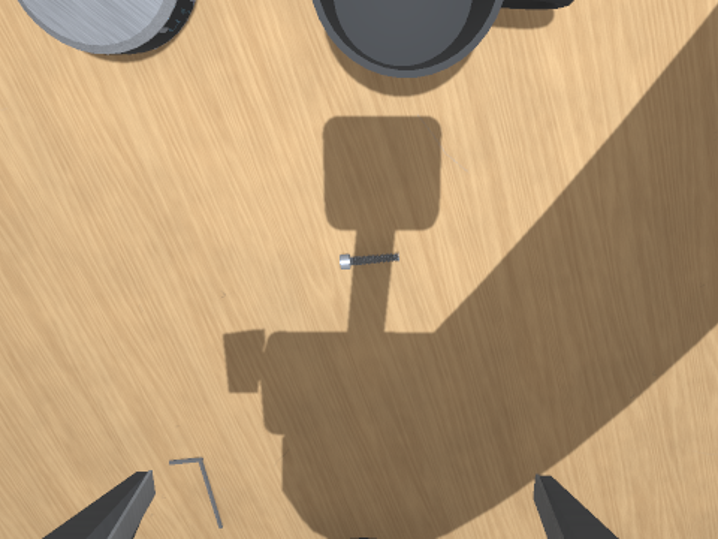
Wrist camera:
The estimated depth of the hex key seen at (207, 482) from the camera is 41.0 cm.
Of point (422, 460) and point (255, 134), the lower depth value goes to point (255, 134).
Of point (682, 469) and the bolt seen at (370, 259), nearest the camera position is the bolt seen at (370, 259).
